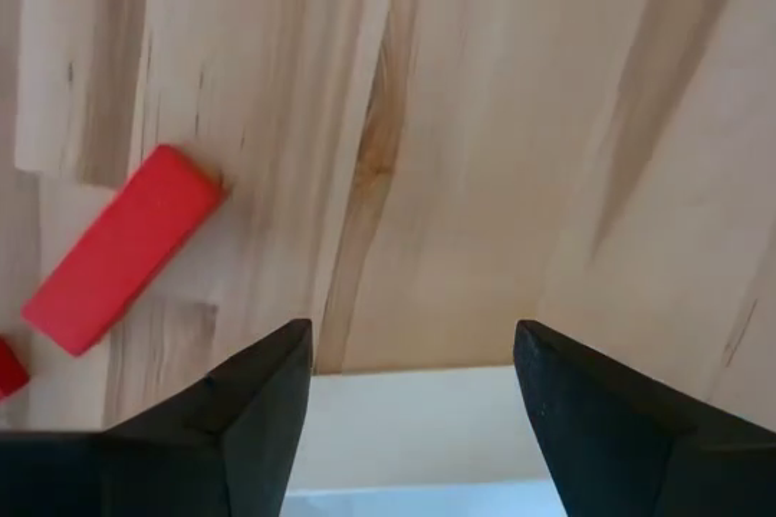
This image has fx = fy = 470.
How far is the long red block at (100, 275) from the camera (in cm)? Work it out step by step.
Actual span: about 8.8 cm
Opposite edges: (48, 335), (196, 166)
Span in the image = sqrt((196 - 48)^2 + (335 - 166)^2) = 225 px
Distance = focal length * actual span / span in the image = 470 * 8.8 / 225 = 18.4 cm
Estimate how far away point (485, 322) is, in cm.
19.7
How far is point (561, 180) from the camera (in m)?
0.184
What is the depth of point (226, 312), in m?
0.194
